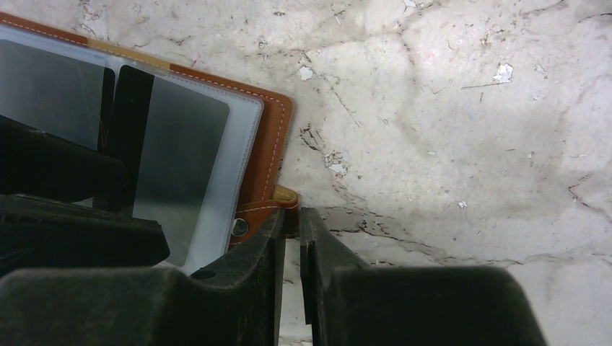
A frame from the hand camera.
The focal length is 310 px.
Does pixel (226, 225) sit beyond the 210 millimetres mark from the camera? nope
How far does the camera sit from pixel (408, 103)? ~136 millimetres
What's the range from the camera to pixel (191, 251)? ~155 millimetres
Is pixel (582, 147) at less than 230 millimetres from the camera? yep
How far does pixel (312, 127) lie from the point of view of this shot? ~144 millimetres
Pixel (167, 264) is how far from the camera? ~157 millimetres
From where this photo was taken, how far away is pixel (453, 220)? ~146 millimetres
